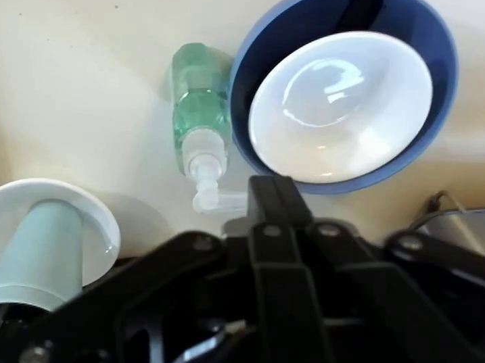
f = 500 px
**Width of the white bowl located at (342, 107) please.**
138mm

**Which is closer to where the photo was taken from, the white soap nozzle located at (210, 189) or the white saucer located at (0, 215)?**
the white soap nozzle

